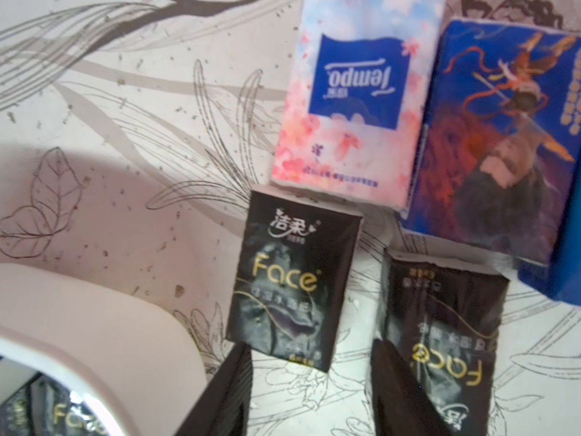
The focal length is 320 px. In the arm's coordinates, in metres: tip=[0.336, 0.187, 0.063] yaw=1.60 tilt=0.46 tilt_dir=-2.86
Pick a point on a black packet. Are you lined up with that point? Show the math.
Black packet: pixel (299, 242)
Spot straight below the gripper: (324, 314)
Error right in the image ~ -0.010 m
Error up in the image ~ 0.026 m
Image right, in the arm's axes = (cos(yaw), sin(yaw)) = (cos(1.60), sin(1.60)) = (-0.029, 1.000)
Image up, in the arm's axes = (-sin(yaw), cos(yaw)) = (-1.000, -0.029)
Move = error right * image right + error up * image up = -0.010 * (-0.029, 1.000) + 0.026 * (-1.000, -0.029) = (-0.026, -0.011) m
Target = tip + move = (0.336, 0.187) + (-0.026, -0.011) = (0.310, 0.176) m
Length of the move = sqrt((-0.026)**2 + (-0.011)**2) = 0.028 m
Lined up (within 0.02 m)? 0.028 >= 0.02, so no
